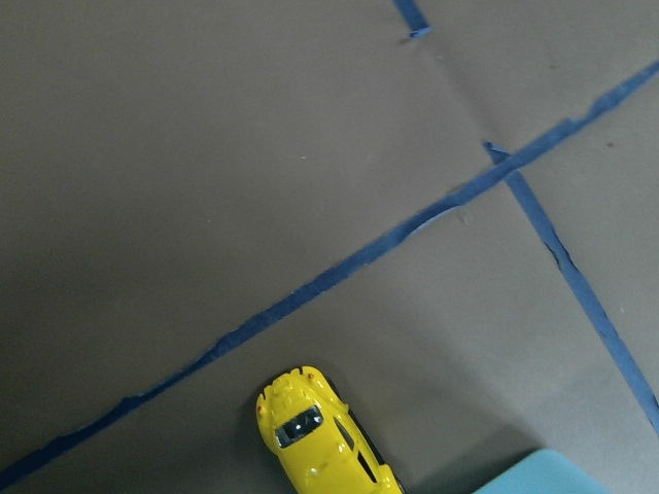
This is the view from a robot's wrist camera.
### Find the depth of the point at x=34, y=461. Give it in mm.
about 272 millimetres

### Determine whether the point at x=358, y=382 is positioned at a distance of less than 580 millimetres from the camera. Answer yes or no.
yes

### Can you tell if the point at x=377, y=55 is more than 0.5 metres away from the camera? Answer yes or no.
no

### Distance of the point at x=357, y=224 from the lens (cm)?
about 27.0 centimetres

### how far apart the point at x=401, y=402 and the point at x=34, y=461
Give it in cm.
about 21.4 centimetres

